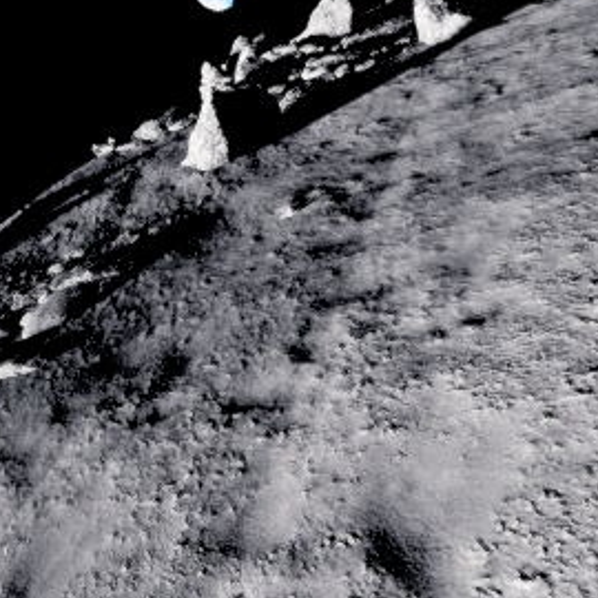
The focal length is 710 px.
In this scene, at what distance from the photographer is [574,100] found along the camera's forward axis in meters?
11.5

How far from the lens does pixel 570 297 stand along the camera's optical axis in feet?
21.2

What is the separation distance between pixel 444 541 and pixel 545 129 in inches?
312

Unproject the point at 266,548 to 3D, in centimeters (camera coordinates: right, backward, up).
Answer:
(-29, -569, -198)

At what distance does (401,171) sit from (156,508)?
821 cm

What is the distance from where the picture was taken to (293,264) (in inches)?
453

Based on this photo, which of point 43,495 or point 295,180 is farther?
point 295,180

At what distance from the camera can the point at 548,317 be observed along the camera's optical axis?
251 inches

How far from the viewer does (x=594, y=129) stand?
9901 millimetres

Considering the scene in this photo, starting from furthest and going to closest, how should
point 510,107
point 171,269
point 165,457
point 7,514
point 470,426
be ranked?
1. point 171,269
2. point 510,107
3. point 7,514
4. point 165,457
5. point 470,426

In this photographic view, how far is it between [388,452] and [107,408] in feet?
17.3

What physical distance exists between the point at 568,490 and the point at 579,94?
8650mm

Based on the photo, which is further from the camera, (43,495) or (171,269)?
(171,269)

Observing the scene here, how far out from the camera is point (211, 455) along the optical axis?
7443mm

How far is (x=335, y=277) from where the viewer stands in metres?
10.2

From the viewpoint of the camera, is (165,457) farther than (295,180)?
No

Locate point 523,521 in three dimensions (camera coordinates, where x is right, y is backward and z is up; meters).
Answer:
(1.30, -4.53, -1.33)

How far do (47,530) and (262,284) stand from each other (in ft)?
16.8

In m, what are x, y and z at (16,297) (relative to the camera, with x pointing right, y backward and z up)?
(-6.90, -16.37, 0.02)

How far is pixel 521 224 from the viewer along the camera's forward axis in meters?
8.30

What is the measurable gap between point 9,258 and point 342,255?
43.2ft

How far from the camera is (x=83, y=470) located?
8.54 metres

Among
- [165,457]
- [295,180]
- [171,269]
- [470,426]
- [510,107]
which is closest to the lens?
[470,426]
